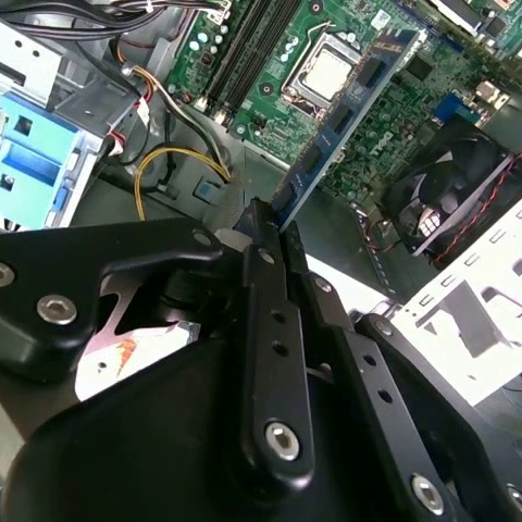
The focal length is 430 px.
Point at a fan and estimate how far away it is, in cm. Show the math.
Location: (460, 184)
Edge pixels: (402, 242), (498, 146)
Size in the image = √((498 − 402)² + (242 − 146)²) = 136 px
True size ≈ 9.2 cm
Distance = focal length × true size ÷ size in the image = 430 × 9.2 ÷ 136 = 29.1 cm
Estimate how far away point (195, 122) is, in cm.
40.3
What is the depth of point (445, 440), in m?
0.095
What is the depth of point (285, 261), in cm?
14.2
